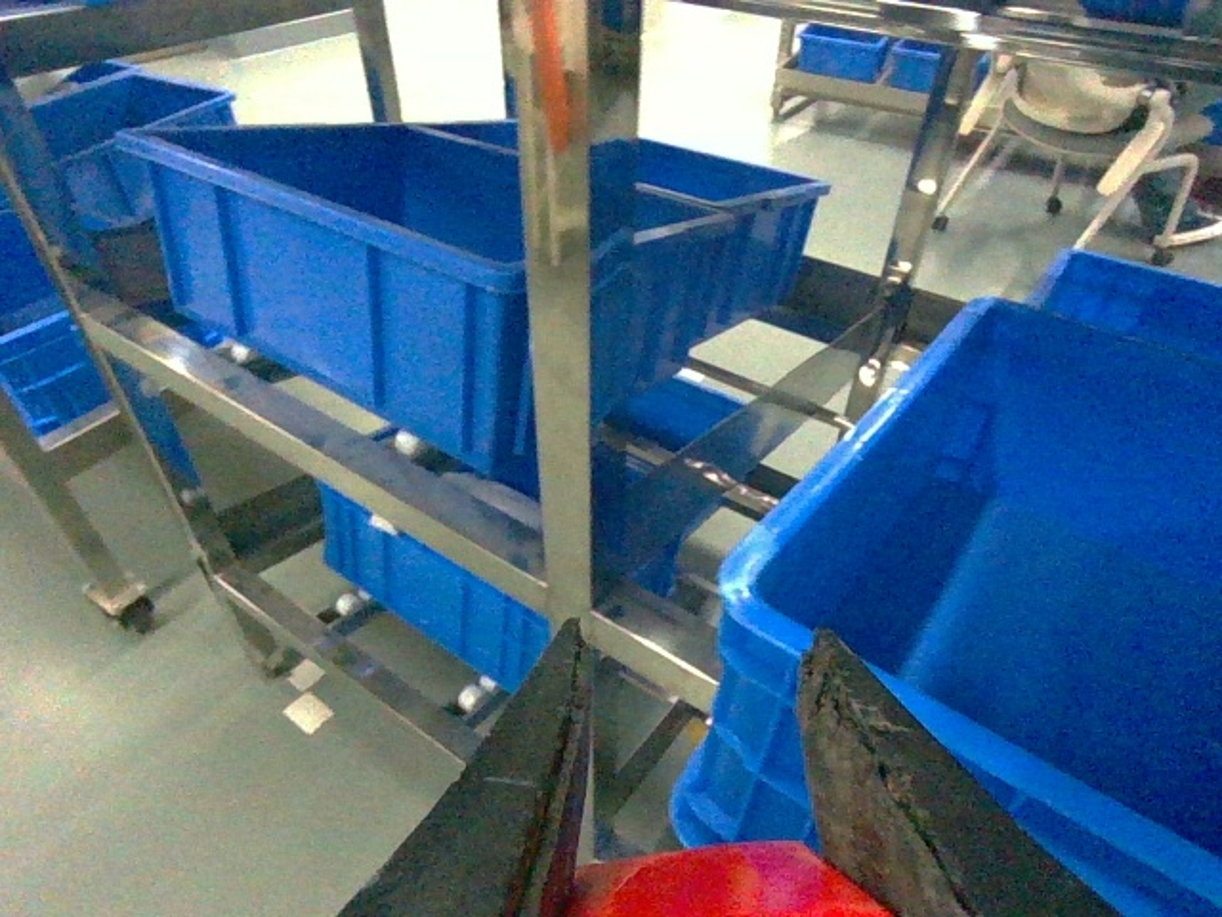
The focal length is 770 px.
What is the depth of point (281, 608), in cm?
100.3
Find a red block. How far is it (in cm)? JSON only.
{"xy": [736, 883], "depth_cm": 7.7}
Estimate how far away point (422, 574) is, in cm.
93.0
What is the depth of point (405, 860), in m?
0.063
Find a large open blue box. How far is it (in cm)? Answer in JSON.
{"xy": [993, 556], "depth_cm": 58.4}
